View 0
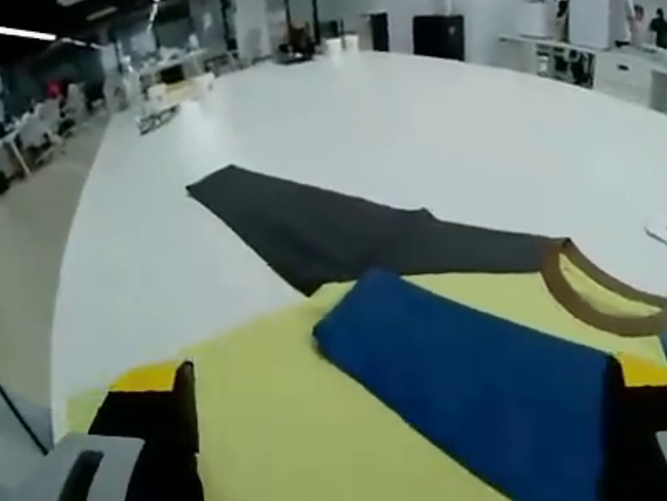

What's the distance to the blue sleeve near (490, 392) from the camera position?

About 18.7 centimetres.

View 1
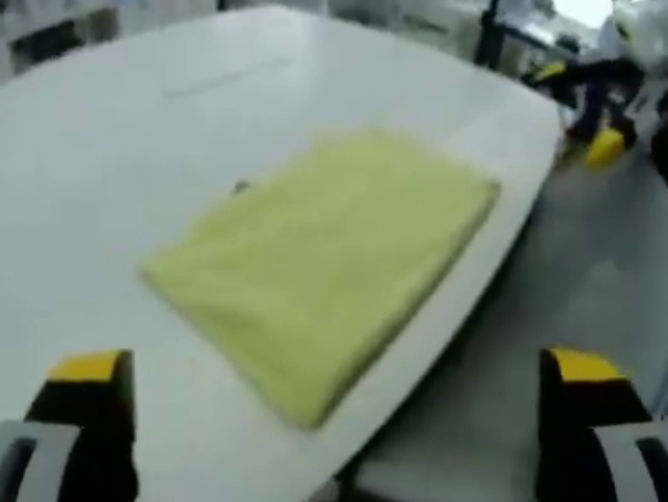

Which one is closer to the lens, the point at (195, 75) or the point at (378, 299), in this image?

The point at (378, 299).

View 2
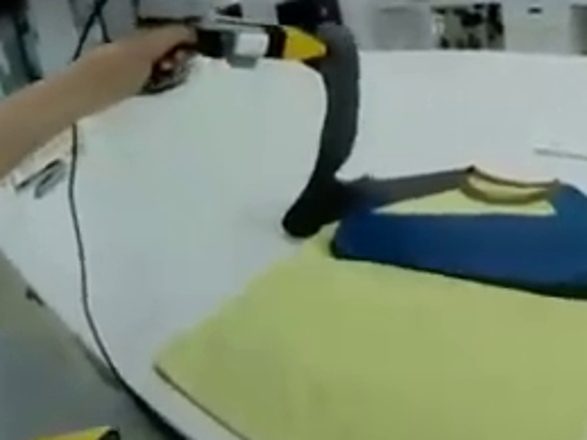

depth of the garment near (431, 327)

About 39.0 centimetres.

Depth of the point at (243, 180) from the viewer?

About 78.2 centimetres.

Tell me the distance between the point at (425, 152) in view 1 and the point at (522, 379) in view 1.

About 32.0 centimetres.

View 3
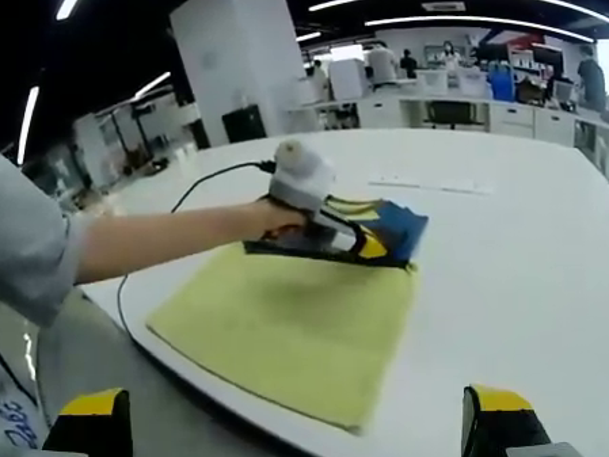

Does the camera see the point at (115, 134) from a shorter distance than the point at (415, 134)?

Nope.

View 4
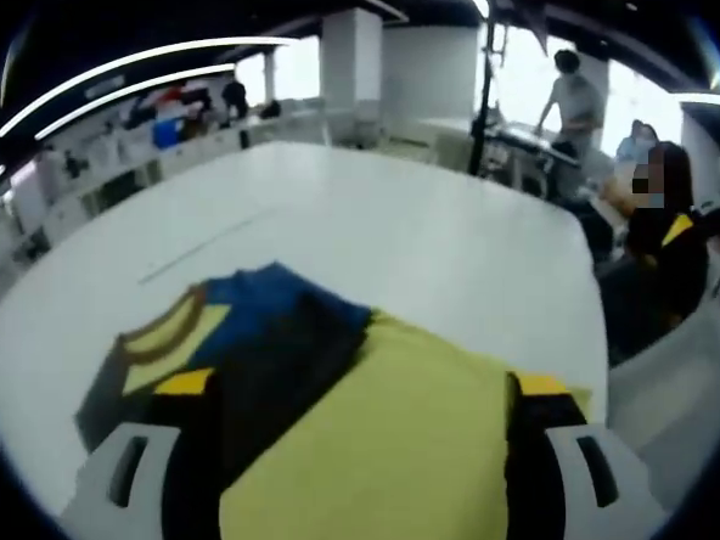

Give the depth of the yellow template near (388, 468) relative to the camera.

About 13.9 centimetres.

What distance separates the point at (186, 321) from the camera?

About 23.2 centimetres.

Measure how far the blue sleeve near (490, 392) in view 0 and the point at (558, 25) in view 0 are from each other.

About 258.3 centimetres.

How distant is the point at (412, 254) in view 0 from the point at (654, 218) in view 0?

About 29.1 centimetres.

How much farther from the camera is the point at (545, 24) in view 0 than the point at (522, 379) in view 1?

141.2 centimetres.

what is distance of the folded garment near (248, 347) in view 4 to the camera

About 21.4 centimetres.

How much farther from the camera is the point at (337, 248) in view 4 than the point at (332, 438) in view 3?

14.0 centimetres.

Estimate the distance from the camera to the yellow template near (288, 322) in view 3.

About 35.3 centimetres.

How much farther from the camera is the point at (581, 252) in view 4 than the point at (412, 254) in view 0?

5.4 centimetres.

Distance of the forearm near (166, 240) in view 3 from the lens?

About 28.8 centimetres.

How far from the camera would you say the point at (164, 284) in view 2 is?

About 57.0 centimetres.

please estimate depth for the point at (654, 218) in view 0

About 27.1 centimetres.

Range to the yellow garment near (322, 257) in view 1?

About 31.8 centimetres.

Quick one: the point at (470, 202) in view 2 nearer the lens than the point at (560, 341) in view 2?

Nope.

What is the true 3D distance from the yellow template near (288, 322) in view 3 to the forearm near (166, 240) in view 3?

About 18.2 centimetres.

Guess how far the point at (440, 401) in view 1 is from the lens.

About 24.8 centimetres.

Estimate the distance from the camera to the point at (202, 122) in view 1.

About 47.3 centimetres.

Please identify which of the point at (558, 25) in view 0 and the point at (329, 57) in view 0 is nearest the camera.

The point at (329, 57) in view 0.

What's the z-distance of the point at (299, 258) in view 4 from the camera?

About 33.2 centimetres.

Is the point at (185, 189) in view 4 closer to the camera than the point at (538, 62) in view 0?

Yep.

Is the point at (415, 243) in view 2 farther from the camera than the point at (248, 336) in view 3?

Yep.

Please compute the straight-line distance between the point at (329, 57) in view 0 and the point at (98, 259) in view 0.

About 131.3 centimetres.

